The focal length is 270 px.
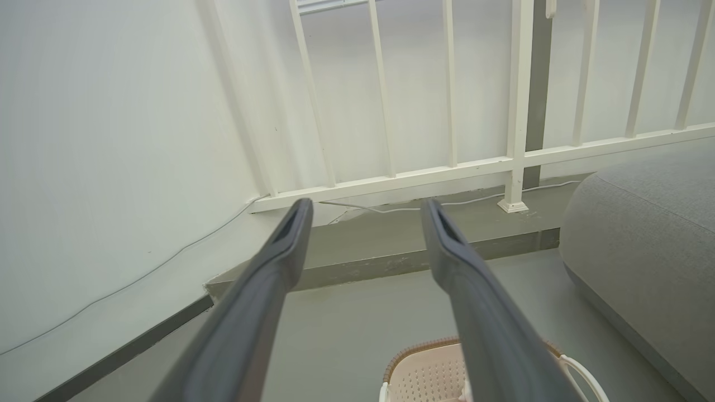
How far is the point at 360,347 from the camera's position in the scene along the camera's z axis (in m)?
0.611

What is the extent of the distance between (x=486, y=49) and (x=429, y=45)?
197 millimetres

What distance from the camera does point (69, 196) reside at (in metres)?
0.545

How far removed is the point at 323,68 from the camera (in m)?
0.925

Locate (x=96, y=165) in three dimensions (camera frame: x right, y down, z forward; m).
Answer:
(-0.565, -0.056, 0.569)

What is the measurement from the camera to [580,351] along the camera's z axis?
50.7cm

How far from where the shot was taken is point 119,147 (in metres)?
0.592

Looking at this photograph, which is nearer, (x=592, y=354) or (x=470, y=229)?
(x=592, y=354)

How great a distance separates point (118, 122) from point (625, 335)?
3.684 ft

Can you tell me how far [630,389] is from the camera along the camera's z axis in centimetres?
42.5

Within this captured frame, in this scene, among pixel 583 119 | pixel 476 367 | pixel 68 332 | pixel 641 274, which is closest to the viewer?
pixel 476 367

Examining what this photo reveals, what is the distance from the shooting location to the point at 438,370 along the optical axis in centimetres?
46.3

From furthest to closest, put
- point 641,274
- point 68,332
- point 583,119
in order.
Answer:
point 583,119
point 68,332
point 641,274

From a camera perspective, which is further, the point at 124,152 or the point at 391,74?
the point at 391,74

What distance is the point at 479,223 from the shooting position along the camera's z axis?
860 millimetres

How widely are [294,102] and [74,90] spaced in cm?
52.9

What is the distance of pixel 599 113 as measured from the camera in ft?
2.844

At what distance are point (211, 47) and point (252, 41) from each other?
118 mm

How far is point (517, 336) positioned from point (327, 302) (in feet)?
2.499

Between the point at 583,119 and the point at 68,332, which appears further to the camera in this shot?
the point at 583,119

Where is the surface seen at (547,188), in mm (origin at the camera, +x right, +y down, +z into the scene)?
(706, -11, 988)

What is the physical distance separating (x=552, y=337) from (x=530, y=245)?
302mm

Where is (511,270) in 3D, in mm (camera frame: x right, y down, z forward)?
(428, 218, 738)
